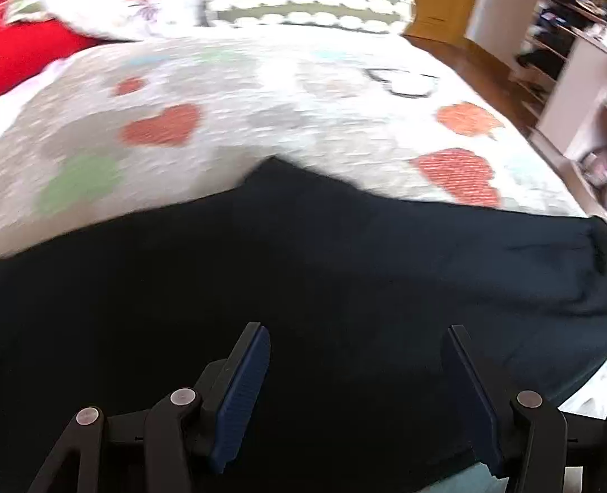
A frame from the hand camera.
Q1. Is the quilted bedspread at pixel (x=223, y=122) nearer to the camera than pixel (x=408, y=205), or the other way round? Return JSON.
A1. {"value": "pixel (x=408, y=205)"}

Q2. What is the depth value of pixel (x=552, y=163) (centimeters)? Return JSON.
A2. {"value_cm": 135.7}

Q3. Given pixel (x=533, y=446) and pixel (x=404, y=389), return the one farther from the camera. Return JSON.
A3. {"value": "pixel (x=404, y=389)"}

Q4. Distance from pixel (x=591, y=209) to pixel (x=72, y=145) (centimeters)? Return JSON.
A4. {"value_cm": 164.7}

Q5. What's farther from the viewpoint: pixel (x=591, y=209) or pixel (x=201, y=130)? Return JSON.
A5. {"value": "pixel (x=591, y=209)"}

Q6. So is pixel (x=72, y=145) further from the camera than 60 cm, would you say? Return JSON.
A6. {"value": false}

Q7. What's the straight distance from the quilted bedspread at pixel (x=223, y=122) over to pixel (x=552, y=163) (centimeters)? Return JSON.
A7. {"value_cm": 168.3}

